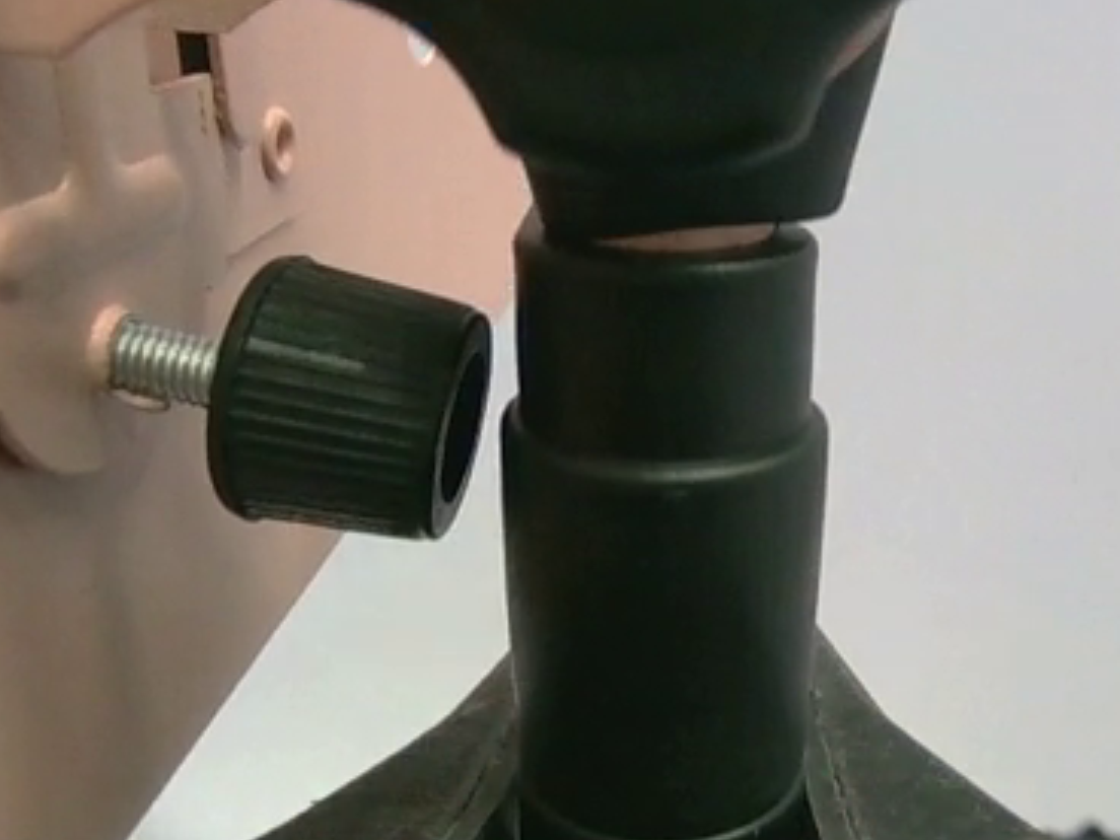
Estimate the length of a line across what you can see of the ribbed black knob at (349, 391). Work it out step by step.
Actual size ≈ 2.2 cm
Edges: (323, 524), (371, 282)
Size in the image = √((371 − 323)² + (524 − 282)²) = 247 px
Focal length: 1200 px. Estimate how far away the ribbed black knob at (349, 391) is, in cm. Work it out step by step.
Distance from the camera = focal length × actual size ÷ size in the image = 1200 × 2.2 ÷ 247 = 10.7 cm
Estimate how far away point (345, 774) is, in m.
0.704
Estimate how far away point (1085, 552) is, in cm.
46.4
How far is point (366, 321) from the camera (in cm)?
10.6
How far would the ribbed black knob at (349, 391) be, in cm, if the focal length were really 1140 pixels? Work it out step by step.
Distance from the camera = focal length × actual size ÷ size in the image = 1140 × 2.2 ÷ 247 = 10.2 cm
